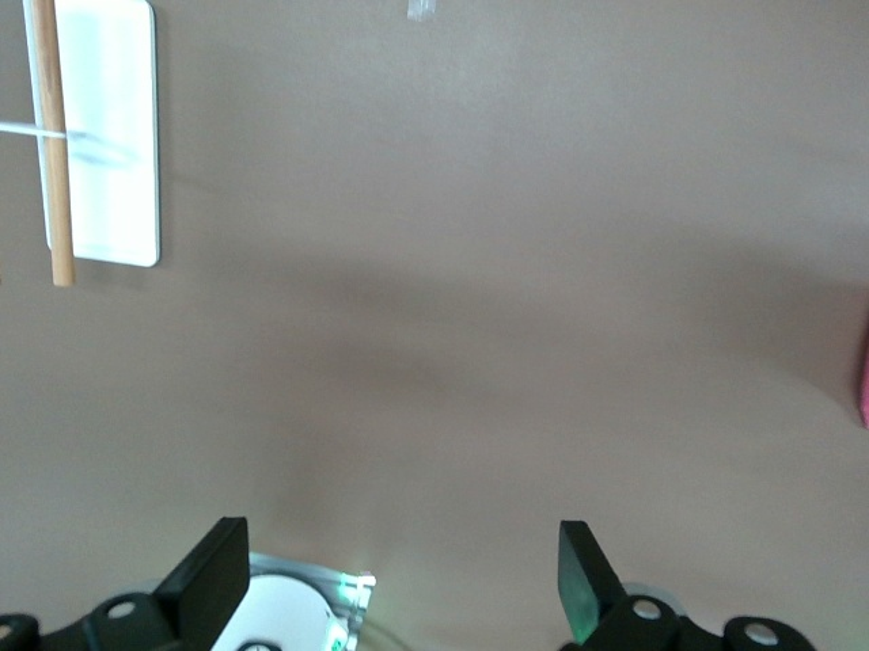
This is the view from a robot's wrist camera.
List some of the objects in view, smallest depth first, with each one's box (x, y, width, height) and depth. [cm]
- wooden stick: [31, 0, 44, 286], 39.0 cm
- white rectangular board: [23, 0, 137, 267], 46.7 cm

